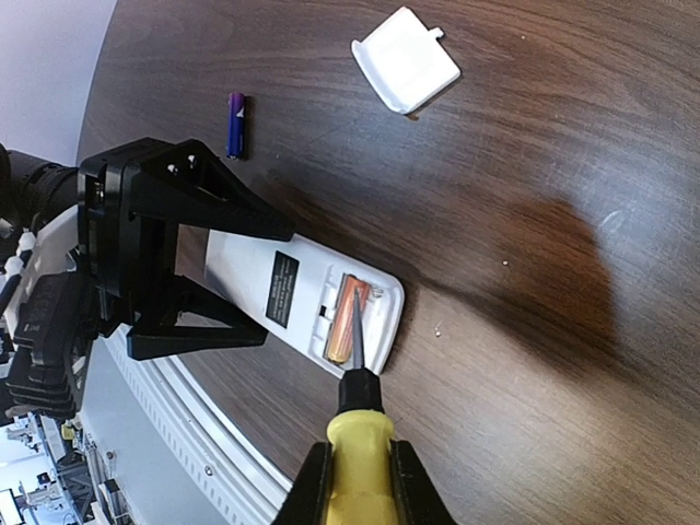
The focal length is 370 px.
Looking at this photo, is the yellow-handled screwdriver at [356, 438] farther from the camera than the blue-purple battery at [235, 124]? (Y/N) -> N
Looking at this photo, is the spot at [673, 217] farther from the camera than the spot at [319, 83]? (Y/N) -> N
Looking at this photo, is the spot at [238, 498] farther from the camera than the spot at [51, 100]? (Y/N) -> N
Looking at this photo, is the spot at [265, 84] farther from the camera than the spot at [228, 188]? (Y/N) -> Y
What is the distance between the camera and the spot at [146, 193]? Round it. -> about 14 centimetres
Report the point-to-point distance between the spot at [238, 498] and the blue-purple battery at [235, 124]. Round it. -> about 29 centimetres
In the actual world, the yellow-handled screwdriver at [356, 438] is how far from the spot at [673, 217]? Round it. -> about 13 centimetres
